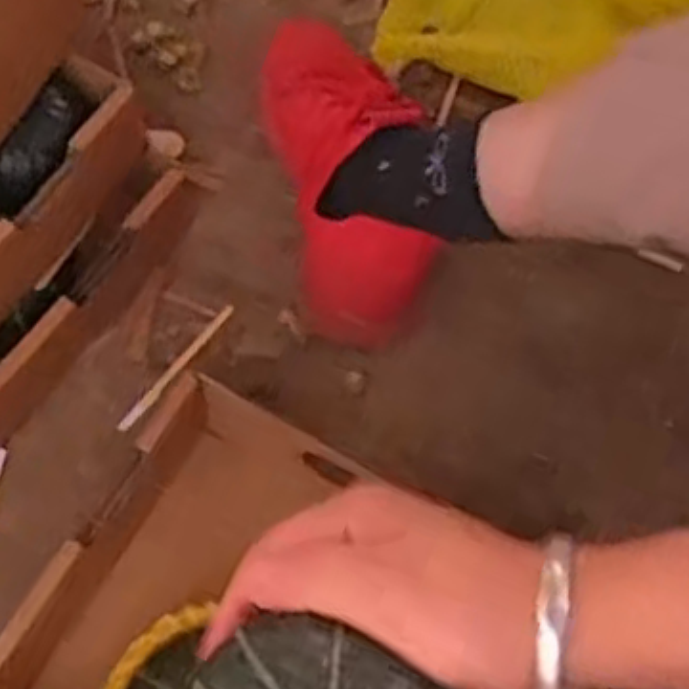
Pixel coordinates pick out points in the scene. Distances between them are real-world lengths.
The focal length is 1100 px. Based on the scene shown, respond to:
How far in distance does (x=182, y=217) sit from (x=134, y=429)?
154mm

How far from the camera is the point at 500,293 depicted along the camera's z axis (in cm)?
71.0

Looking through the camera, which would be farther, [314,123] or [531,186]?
[314,123]

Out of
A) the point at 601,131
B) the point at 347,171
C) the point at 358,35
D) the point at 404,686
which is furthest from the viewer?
the point at 358,35

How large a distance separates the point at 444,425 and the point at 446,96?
0.26m

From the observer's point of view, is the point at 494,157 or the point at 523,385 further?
the point at 523,385

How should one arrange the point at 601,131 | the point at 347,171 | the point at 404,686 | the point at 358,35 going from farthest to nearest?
the point at 358,35, the point at 347,171, the point at 601,131, the point at 404,686

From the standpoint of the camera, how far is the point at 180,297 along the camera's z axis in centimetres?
70.3

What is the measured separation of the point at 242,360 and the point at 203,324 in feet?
0.11

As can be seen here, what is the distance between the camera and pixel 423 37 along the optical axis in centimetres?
75.5

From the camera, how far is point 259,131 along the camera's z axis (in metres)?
0.77

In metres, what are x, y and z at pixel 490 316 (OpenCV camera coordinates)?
(0.091, -0.018, 0.705)

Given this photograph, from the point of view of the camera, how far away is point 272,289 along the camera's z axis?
28.18 inches

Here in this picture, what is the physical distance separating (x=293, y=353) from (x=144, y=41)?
0.28 meters

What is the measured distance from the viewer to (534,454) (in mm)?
681

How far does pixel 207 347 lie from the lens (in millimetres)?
694

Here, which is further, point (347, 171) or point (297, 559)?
point (347, 171)

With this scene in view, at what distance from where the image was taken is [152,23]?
81.0 cm

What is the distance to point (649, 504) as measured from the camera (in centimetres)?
67.5

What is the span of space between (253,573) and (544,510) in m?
0.34

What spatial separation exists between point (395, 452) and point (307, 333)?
0.09 metres

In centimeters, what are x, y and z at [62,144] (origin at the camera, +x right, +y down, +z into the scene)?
(-16.0, -11.3, 60.9)

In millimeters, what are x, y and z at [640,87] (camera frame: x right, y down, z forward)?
(141, -123, 530)
